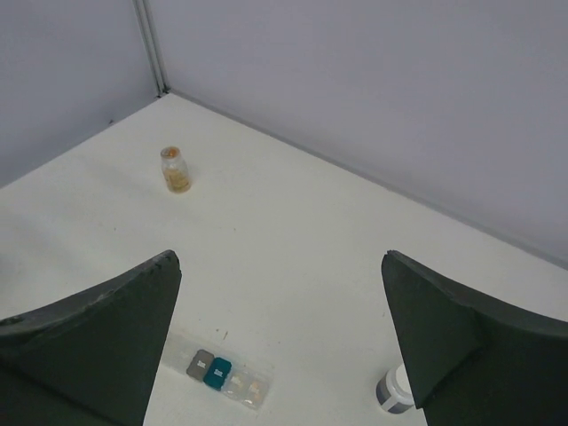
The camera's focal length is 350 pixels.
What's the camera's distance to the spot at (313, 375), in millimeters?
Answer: 512 mm
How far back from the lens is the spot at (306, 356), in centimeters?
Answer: 53.0 cm
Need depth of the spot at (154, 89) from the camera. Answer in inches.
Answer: 41.6 in
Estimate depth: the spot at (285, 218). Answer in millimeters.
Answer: 709 mm
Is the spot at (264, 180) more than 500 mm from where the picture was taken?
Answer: Yes
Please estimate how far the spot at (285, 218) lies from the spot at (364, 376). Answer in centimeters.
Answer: 32.7 cm
